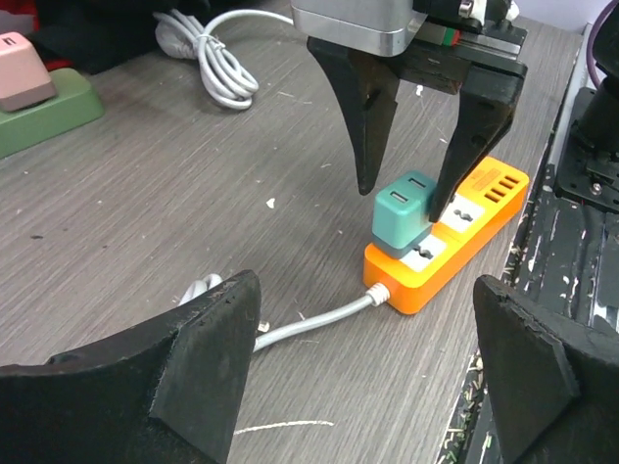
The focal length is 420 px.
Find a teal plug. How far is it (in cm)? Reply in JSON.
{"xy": [403, 224], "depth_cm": 25.7}
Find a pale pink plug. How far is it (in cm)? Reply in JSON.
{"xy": [2, 57], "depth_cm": 30.8}
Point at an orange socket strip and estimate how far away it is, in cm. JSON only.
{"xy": [487, 204], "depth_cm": 31.9}
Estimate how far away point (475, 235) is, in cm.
30.3
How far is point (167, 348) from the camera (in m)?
0.083
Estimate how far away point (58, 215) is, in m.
0.314
